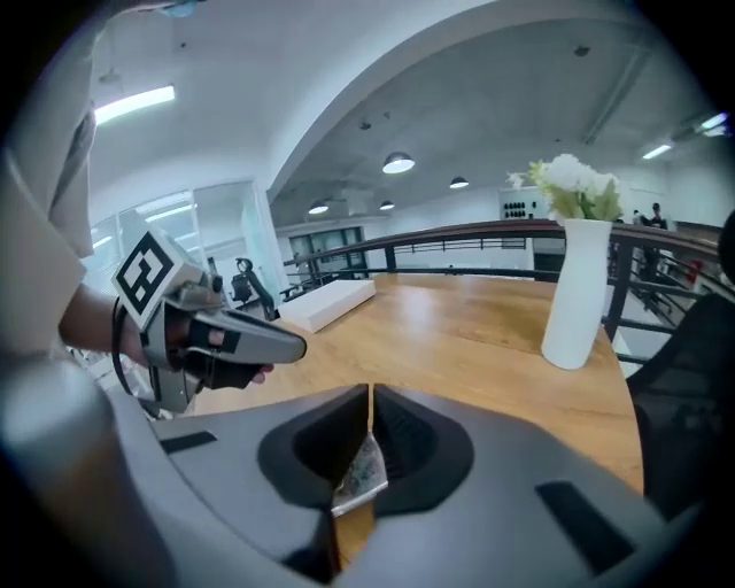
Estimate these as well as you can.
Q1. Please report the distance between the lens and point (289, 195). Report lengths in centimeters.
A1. It's 436.1 centimeters away.

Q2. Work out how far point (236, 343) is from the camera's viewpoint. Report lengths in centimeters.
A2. Roughly 12.2 centimeters.

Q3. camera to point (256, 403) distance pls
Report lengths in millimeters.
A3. I'd estimate 266 millimeters.

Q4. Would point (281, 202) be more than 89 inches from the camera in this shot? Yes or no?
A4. yes

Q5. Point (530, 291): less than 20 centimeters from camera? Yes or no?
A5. no

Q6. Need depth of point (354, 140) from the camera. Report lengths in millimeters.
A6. Close to 2977 millimeters.

